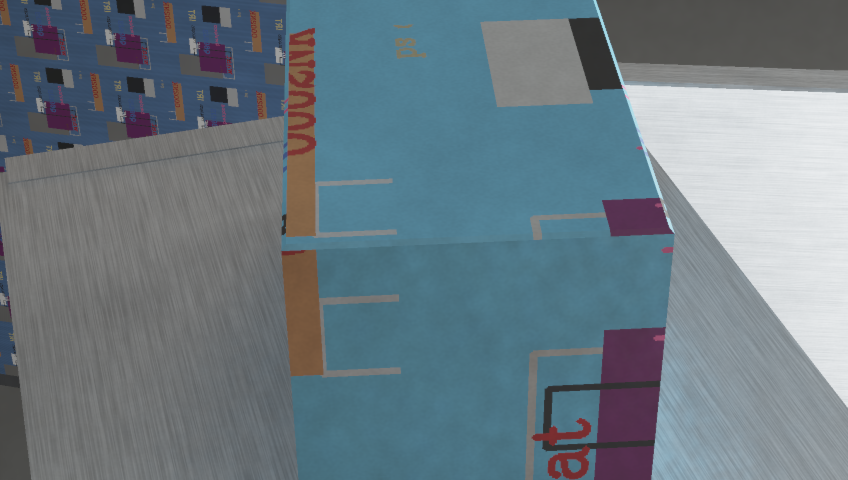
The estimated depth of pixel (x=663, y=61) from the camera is 178 centimetres.
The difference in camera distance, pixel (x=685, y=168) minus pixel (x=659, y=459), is 16 centimetres.
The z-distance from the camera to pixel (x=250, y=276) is 42 centimetres.
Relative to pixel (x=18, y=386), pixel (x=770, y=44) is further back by 70 centimetres.
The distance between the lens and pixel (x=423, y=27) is 33 centimetres.
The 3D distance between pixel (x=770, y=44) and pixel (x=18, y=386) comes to 103 centimetres.
